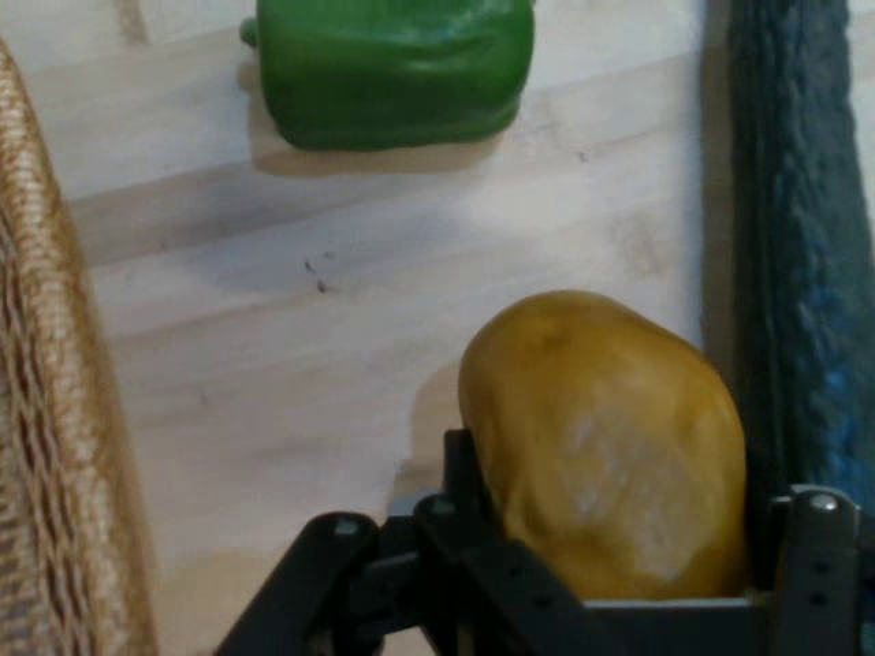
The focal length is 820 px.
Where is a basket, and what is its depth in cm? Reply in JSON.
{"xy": [49, 577], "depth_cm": 23.0}
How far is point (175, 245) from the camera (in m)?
0.268
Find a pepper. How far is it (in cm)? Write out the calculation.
Pixel: (360, 74)
Edge pixels: (261, 75), (527, 75)
Size in the image = 527 - 261 = 266 px
True size ~ 7.4 cm
Distance = focal length * true size / size in the image = 820 * 7.4 / 266 = 22.8 cm
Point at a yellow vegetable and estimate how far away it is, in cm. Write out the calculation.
Pixel: (603, 422)
Edge pixels: (477, 447), (743, 443)
Size in the image = sqrt((743 - 477)**2 + (447 - 443)**2) = 266 px
True size ~ 5.0 cm
Distance = focal length * true size / size in the image = 820 * 5.0 / 266 = 15.4 cm
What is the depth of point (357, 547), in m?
0.126
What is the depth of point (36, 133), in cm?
19.8
